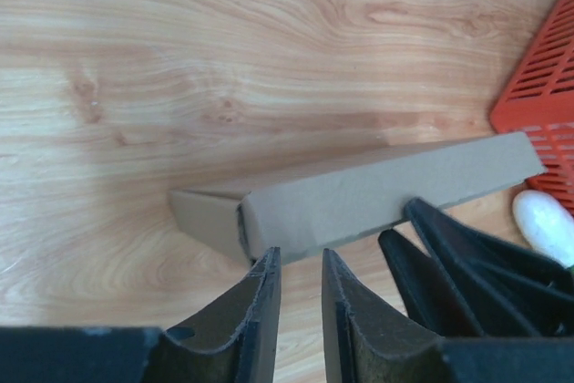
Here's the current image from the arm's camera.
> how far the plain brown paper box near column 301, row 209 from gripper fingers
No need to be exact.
That's about 1 in.
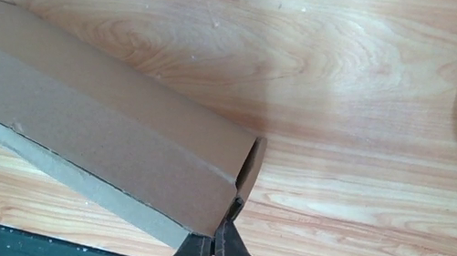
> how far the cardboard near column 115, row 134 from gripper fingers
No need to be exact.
That's about 2 in.
